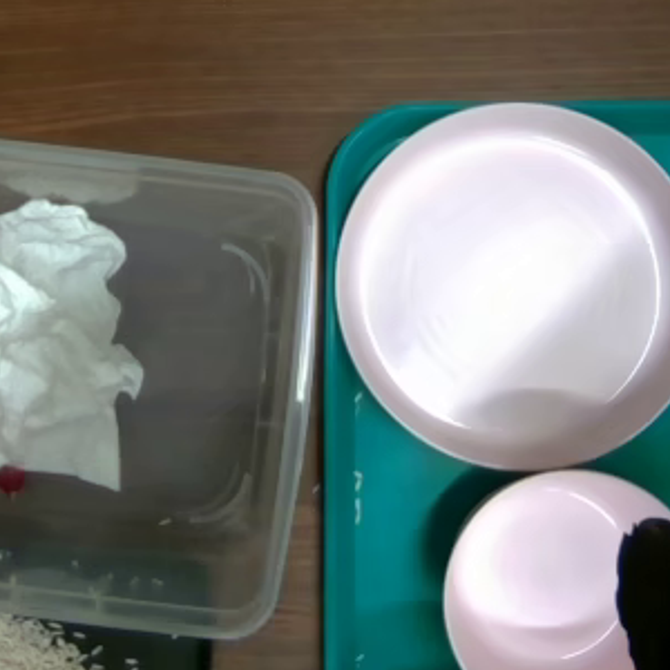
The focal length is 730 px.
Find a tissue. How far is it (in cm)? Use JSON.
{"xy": [14, 266], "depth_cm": 34.8}
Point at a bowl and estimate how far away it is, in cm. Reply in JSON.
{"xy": [521, 266], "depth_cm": 38.5}
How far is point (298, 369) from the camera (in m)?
0.29
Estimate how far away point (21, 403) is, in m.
0.32
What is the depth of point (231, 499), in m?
0.38
